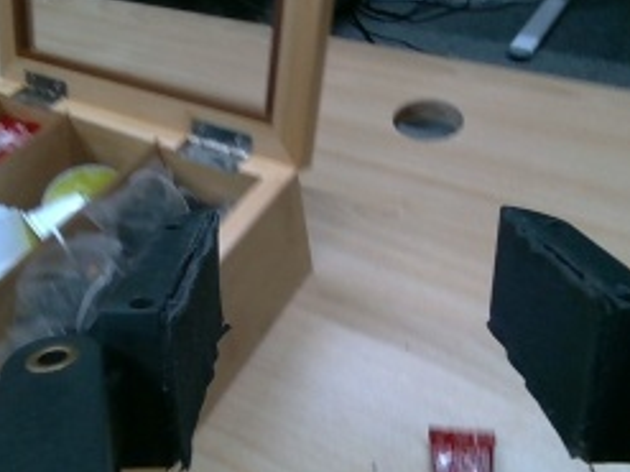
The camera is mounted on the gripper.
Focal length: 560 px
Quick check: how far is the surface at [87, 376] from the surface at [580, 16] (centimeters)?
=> Approx. 198.6 centimeters.
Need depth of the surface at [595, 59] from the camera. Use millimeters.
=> Approx. 1543 millimeters.
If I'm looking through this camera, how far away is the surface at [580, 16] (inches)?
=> Approx. 67.3 inches.
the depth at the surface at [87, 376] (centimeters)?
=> Approx. 6.3 centimeters.
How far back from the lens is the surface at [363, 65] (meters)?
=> Approx. 0.455 meters.
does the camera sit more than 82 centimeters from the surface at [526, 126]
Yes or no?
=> No.
